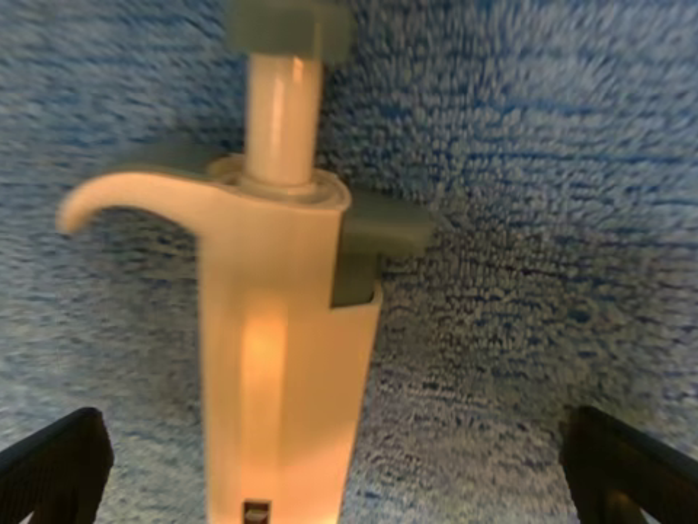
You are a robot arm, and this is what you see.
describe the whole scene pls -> A pale, pipette-like tool with a curved hook on one side and a grey-green plunger cap lies over a mottled blue and grey surface that looks like carpet or fabric. Warm light tints the tool, and the image is a bit blurry. Dark gripper fingertips show at the lower left and lower right edges.
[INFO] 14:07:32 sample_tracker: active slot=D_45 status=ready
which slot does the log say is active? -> The active slot is D_45.
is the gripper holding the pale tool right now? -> No, the fingers are open and not touching it.
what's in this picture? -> A close-up of a pale handheld tool that looks like a pipette, with a hooked rest and grey-green parts, over a mottled blue-grey textured surface.
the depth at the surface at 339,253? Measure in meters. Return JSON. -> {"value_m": 0.071}
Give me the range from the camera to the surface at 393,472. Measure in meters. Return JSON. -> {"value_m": 0.116}
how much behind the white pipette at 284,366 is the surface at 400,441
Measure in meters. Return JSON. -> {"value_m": 0.038}
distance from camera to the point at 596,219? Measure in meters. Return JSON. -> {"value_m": 0.083}
